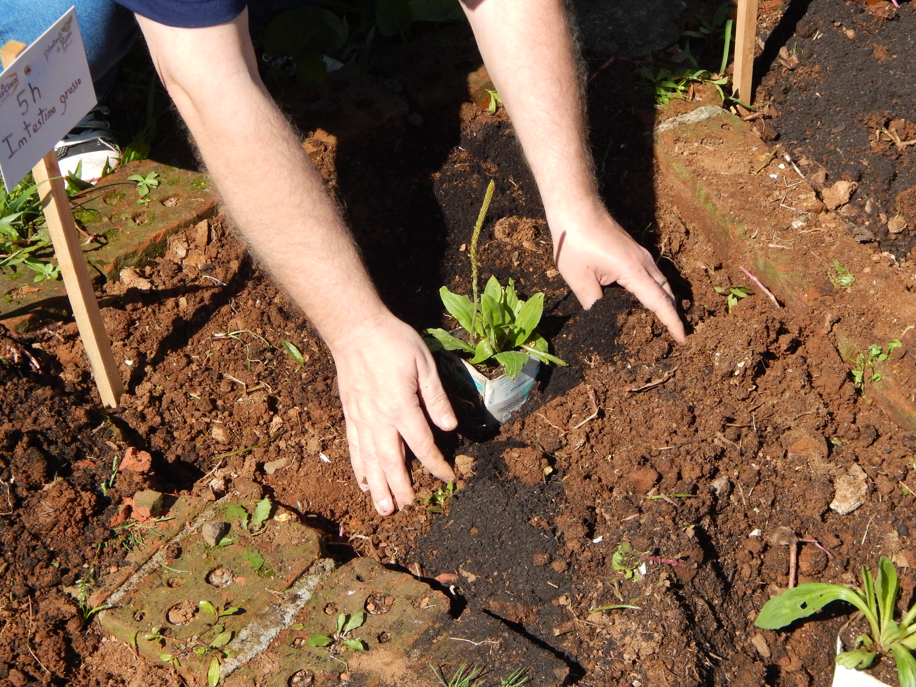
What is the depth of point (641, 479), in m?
1.99
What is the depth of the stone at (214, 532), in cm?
189.1
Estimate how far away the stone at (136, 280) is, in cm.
221.7
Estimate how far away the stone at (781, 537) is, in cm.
187.3
